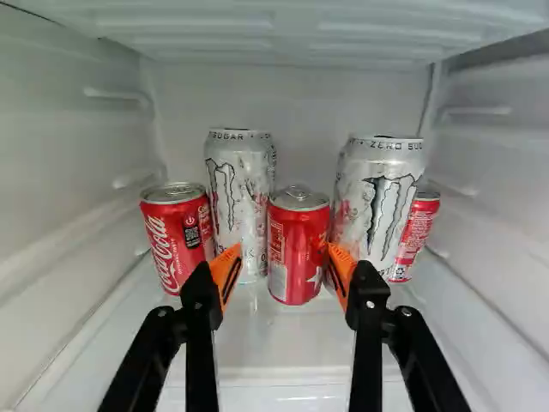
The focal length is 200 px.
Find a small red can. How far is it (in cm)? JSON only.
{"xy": [425, 203], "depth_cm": 18.4}
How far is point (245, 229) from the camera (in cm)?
19.4
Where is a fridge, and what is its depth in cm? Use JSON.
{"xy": [117, 87], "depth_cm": 20.3}
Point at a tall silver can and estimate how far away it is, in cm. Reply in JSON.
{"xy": [380, 167], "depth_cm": 14.1}
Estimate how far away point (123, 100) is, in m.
0.212
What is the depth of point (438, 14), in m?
0.120
